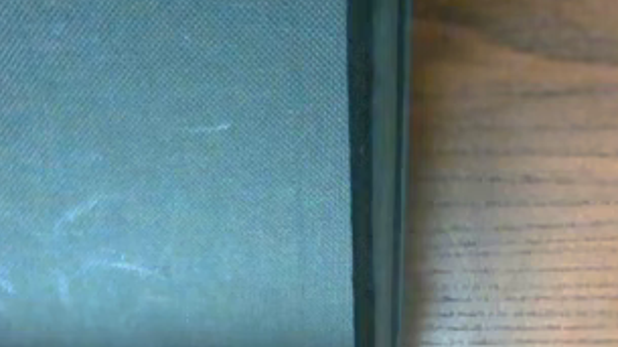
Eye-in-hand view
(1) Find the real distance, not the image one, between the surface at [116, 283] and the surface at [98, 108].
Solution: 42 mm
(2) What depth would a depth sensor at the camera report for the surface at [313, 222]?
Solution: 141 mm
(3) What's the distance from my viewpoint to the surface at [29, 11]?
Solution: 134 mm
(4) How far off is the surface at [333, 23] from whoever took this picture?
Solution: 125 mm
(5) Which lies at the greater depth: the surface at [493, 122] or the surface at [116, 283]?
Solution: the surface at [116, 283]
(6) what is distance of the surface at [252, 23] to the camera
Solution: 127 mm
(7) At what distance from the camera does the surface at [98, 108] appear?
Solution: 139 mm
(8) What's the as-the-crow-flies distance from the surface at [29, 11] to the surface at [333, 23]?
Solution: 59 mm
